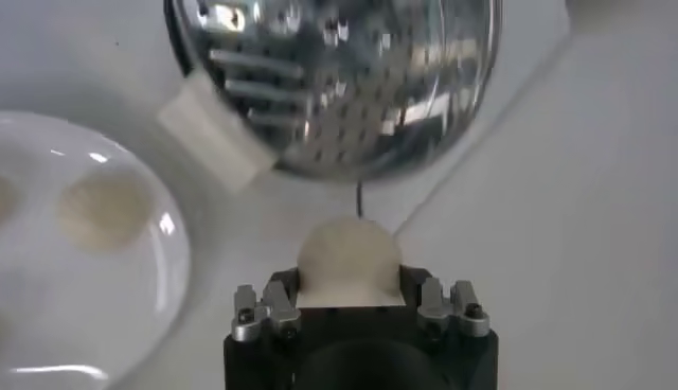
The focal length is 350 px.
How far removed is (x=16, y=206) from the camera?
1.164 feet

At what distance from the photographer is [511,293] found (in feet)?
2.145

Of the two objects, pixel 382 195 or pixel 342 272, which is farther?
pixel 382 195

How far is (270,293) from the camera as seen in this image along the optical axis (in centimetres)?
17.9

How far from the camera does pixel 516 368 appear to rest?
0.681 metres

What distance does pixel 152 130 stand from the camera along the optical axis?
0.405 m

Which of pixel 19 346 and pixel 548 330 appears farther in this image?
pixel 548 330

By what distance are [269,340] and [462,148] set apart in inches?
21.40

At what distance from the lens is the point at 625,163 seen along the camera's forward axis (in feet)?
2.380

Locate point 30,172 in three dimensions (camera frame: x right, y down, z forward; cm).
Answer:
(-32.0, -3.0, 35.5)

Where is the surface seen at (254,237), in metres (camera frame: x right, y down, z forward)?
(-0.118, 0.050, 0.473)

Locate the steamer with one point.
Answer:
[339,80]

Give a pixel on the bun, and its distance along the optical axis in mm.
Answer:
[350,256], 231 mm

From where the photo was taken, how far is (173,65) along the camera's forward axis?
1.336 feet

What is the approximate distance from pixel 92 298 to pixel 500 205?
0.623 metres

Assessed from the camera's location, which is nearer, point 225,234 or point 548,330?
point 225,234

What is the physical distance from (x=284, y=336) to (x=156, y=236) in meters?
0.327

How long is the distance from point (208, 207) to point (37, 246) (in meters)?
0.176

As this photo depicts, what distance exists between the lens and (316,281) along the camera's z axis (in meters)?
0.226
